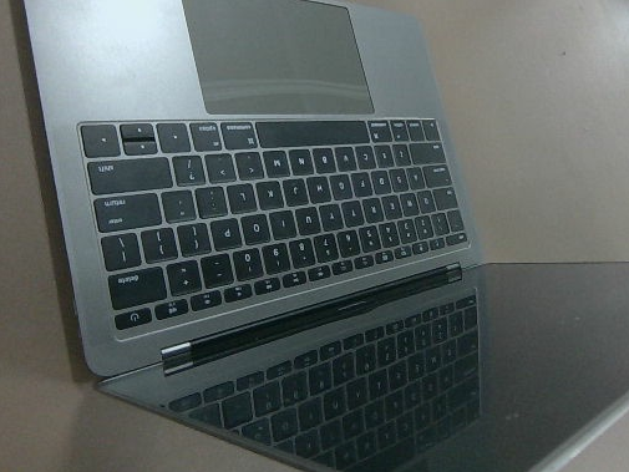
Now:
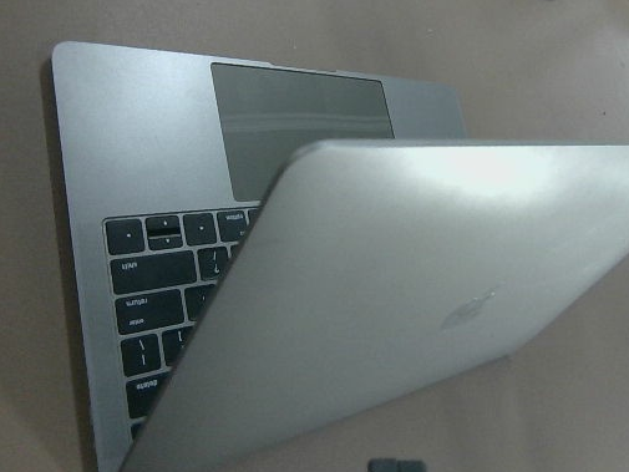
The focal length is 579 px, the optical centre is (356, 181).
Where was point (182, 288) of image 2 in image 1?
[159, 192]
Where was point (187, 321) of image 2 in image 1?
[165, 223]
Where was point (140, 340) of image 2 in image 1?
[119, 238]
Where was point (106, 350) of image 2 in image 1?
[87, 245]
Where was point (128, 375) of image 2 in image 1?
[110, 270]
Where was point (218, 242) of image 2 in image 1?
[192, 151]
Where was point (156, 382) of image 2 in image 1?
[137, 278]
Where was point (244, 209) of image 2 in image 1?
[217, 122]
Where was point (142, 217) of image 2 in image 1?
[116, 123]
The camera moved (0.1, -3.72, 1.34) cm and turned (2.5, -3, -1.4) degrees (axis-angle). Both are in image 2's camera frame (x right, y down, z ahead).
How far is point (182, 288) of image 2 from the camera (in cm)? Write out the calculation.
In image 1: (159, 192)
Lens distortion: small
Corrected for the turn = (159, 192) rotated by (-2.5, 3, 1.4) degrees = (191, 213)
Parallax in y = 213 - 288 = -75 px
Pixels from centre = 213 - 181 = 32 px
Depth = (focal length × move down - pixels from centre × move ahead) / parallax = (579 × (-3.72) - 32 × 1.34) / (-75) = (-2153.88 - 42.88) / (-75) = -2196.76 / (-75) = 29.3 cm
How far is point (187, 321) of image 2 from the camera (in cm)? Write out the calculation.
In image 1: (165, 223)
Lens distortion: small
Corrected for the turn = (165, 223) rotated by (-2.5, 3, 1.4) degrees = (196, 243)
Parallax in y = 243 - 321 = -78 px
Pixels from centre = 243 - 181 = 62 px
Depth = (focal length × move down - pixels from centre × move ahead) / parallax = (579 × (-3.72) - 62 × 1.34) / (-78) = (-2153.88 - 83.08) / (-78) = -2236.96 / (-78) = 28.7 cm
